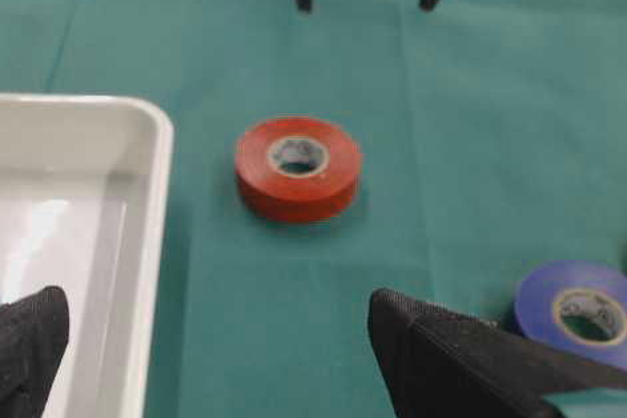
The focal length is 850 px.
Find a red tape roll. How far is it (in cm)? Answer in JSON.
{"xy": [298, 164], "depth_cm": 52.3}
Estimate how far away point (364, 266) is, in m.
0.47
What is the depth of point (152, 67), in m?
0.59
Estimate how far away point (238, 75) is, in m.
0.58
